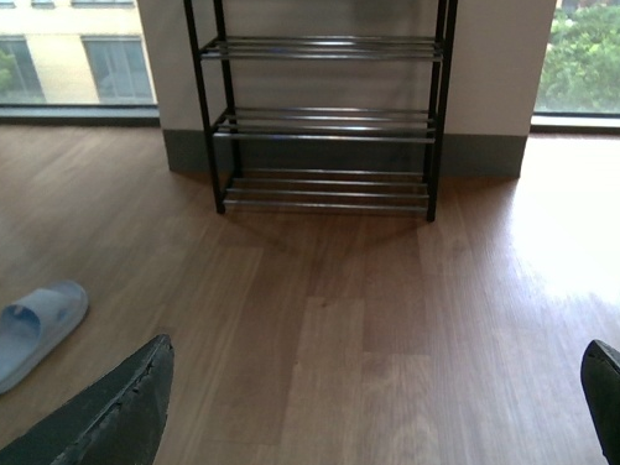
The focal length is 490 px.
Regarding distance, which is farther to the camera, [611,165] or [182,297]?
[611,165]

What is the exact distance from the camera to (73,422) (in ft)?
0.240

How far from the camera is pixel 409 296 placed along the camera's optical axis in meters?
0.884

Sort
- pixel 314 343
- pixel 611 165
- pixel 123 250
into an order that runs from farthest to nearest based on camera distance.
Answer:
pixel 611 165 > pixel 123 250 > pixel 314 343

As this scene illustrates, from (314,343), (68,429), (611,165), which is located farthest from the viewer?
(611,165)

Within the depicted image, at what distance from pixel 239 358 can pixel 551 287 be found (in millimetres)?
577

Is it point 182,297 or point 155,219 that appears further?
point 155,219

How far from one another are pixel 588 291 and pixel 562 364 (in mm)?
214

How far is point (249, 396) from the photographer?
71.0 cm

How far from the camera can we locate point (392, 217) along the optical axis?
112.7 cm

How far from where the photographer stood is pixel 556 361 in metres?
0.732

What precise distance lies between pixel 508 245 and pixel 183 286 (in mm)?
659

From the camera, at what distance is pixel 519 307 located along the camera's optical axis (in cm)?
84.4

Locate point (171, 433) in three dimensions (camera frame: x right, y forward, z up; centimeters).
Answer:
(-18.6, 66.6, -27.1)

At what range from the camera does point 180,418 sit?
68.4 cm

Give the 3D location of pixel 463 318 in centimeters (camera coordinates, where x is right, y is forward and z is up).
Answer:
(26.2, 82.6, -14.7)

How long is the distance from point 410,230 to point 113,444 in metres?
1.031

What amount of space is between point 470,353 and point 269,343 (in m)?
0.322

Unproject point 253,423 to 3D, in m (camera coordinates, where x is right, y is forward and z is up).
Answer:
(-0.077, 0.672, -0.261)

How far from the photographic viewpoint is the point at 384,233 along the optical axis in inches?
42.14

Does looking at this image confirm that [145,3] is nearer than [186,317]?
No

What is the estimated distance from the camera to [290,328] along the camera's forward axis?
0.825 m

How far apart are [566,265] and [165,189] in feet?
3.122
